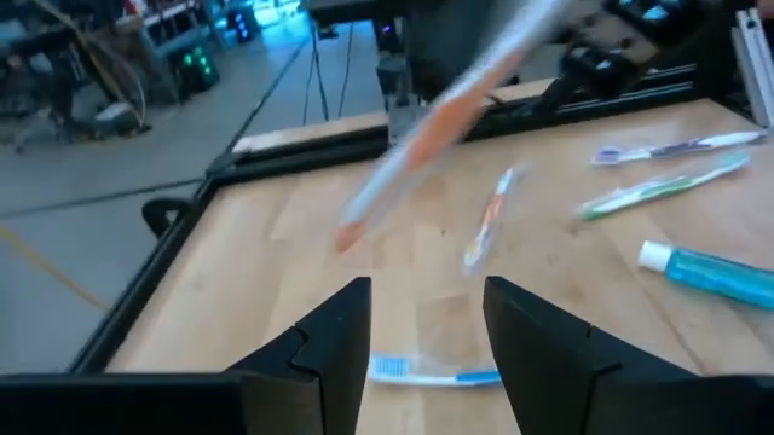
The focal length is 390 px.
Relative to the gripper, the teal white-capped tube at pixel 740,282 is on the right.
The along-axis distance from the fingertips to the teal white-capped tube at pixel 740,282 works out to 15 centimetres.
The forward offset of the white cap from the gripper's fingertips along the approach axis is 20 centimetres.
